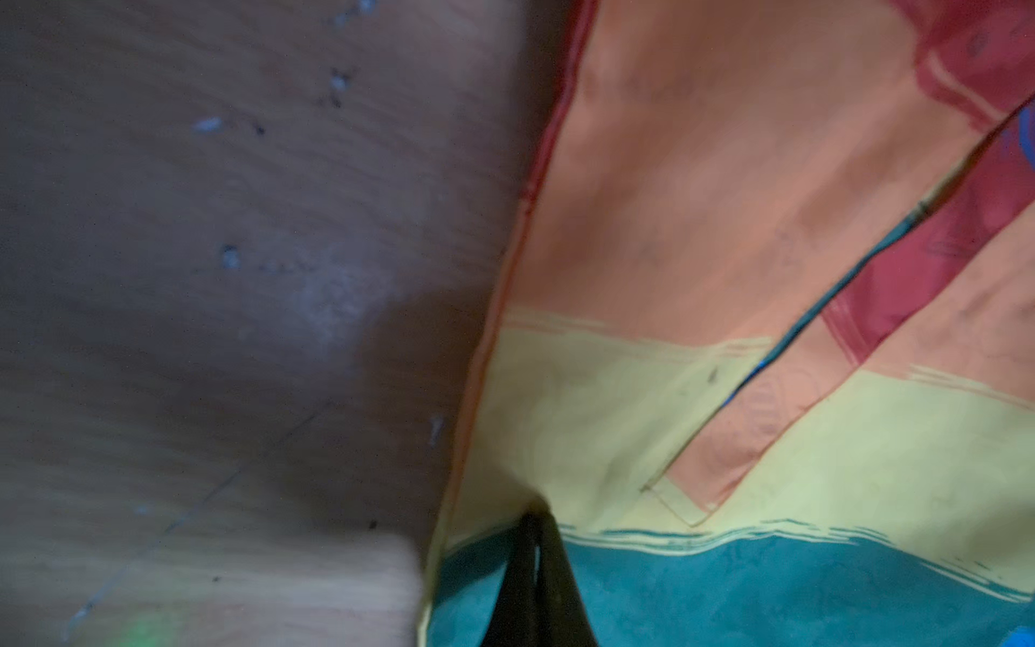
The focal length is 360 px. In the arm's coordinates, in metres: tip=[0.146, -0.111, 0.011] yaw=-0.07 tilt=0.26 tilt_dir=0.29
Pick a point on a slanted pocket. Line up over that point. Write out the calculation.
Slanted pocket: pixel (785, 392)
Going straight down, the gripper lands at: (523, 528)
Error right in the picture ≈ 0.068 m
Error up in the picture ≈ 0.033 m
Picture right, in the arm's axes = (cos(yaw), sin(yaw)) = (cos(-0.07), sin(-0.07)) = (0.998, -0.070)
Picture up, in the arm's axes = (-sin(yaw), cos(yaw)) = (0.070, 0.998)
Move = error right * picture right + error up * picture up = 0.068 * (0.998, -0.070) + 0.033 * (0.070, 0.998) = (0.070, 0.028) m
Target = tip + move = (0.146, -0.111) + (0.070, 0.028) = (0.216, -0.083) m
Length of the move = sqrt(0.070^2 + 0.028^2) = 0.075 m
Lined up already (within 0.02 m)? 0.075 >= 0.02, so no
